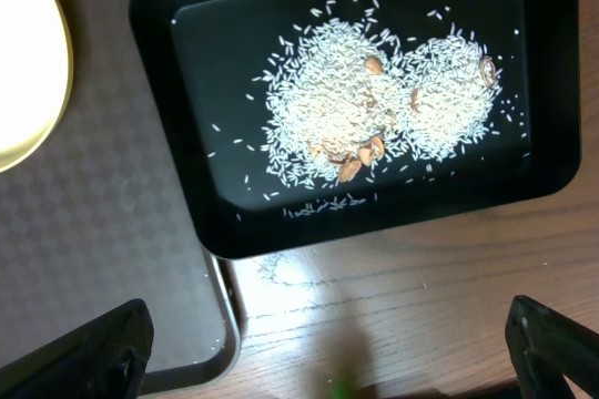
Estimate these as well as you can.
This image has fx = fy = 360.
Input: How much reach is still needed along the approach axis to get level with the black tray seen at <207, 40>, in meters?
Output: Around 0.205 meters
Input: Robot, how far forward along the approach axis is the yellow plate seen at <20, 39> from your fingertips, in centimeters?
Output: Around 19.5 centimeters
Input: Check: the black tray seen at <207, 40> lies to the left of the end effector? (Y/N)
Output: Y
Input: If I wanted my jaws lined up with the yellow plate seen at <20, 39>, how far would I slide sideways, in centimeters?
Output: 20.8 centimeters left
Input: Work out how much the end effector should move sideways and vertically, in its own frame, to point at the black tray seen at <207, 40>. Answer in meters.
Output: 0.082 meters left and 0.067 meters up
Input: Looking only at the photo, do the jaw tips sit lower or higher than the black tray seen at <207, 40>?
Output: Lower
